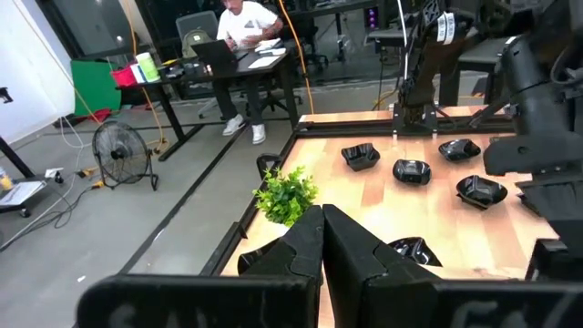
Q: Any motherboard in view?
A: no
